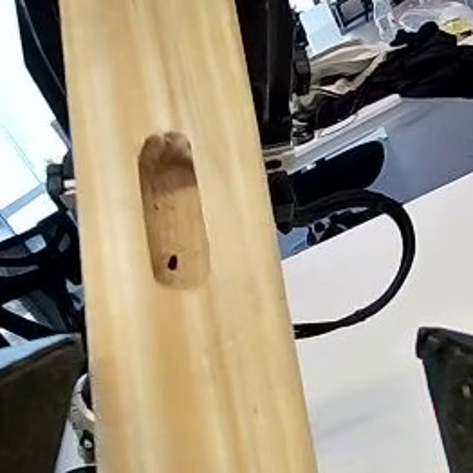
What width must the gripper clear to close on the oval mortise?
Around 1.2cm.
Estimate the distance between the camera and the oval mortise.
Around 11.0cm.
